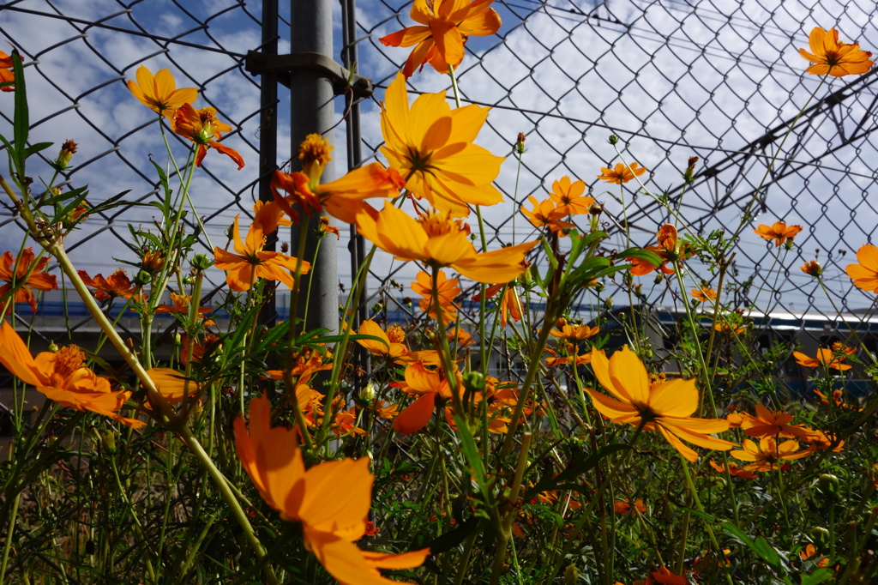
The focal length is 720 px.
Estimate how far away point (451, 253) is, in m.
0.236
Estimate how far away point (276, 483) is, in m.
0.191
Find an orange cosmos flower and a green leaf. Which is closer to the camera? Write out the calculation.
Orange cosmos flower: pixel (317, 499), depth ≈ 19.1 cm
Green leaf: pixel (21, 115), depth ≈ 24.0 cm
Compare the depths: 19.1 < 24.0
Closer to the camera: orange cosmos flower
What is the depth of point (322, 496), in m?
0.192
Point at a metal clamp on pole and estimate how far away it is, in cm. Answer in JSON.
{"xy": [309, 65], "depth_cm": 65.7}
